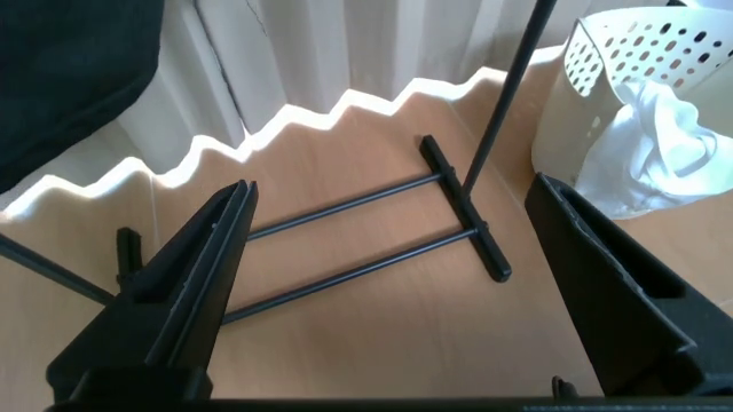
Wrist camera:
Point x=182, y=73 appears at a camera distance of 76.6 centimeters.
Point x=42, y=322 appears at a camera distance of 78.6 centimeters.
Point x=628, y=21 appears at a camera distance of 81.1 centimeters.
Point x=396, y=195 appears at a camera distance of 93.3 centimeters.
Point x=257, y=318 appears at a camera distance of 78.5 centimeters.
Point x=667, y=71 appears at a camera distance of 87.7 centimeters.
